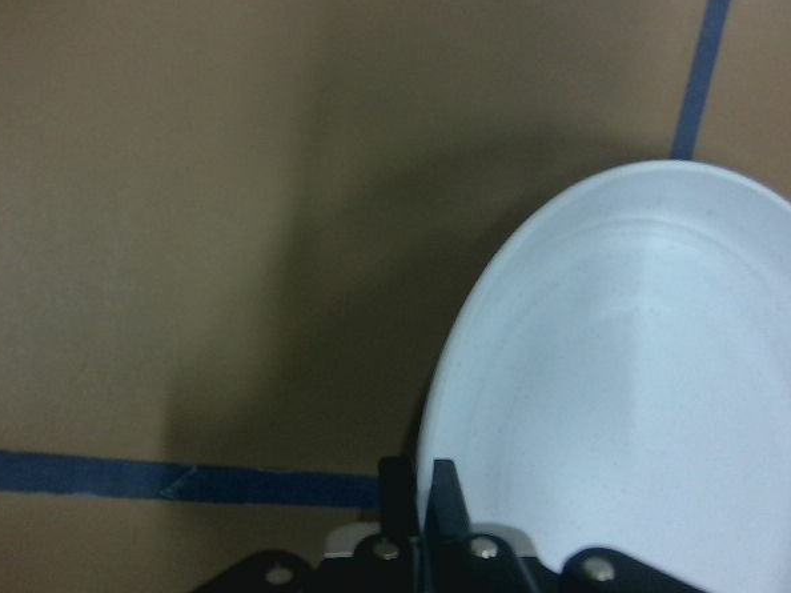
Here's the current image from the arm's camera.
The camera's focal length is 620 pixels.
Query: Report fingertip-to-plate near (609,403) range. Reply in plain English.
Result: The plate near (609,403) lies roughly 3 inches from the fingertips.
